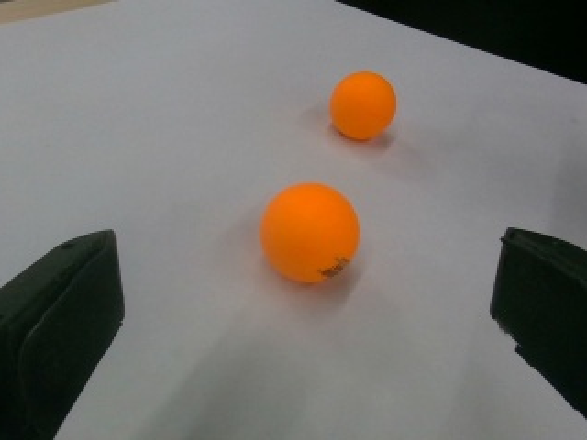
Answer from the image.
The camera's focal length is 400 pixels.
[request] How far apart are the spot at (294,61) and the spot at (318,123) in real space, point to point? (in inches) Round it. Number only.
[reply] 4
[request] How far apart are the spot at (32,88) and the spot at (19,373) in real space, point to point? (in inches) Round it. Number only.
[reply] 10
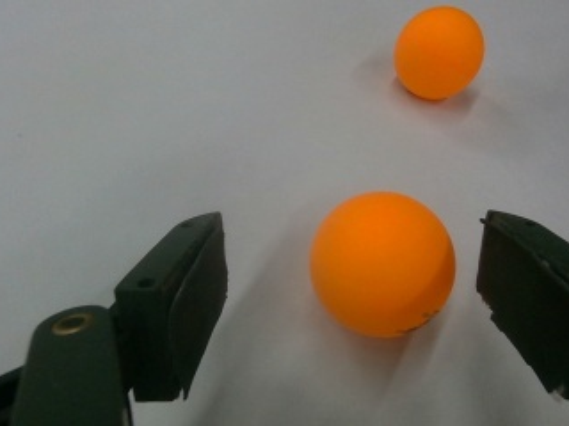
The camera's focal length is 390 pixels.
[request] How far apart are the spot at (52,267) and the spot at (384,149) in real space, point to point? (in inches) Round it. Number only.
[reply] 5
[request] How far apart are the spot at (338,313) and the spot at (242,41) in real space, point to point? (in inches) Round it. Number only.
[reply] 6
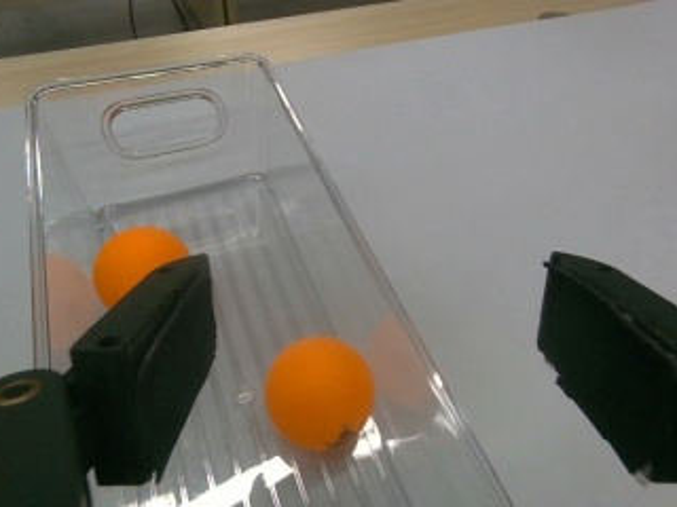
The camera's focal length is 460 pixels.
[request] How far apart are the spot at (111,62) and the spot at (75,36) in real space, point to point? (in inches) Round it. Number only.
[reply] 46
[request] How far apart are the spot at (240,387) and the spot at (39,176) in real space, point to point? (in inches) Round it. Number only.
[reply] 4
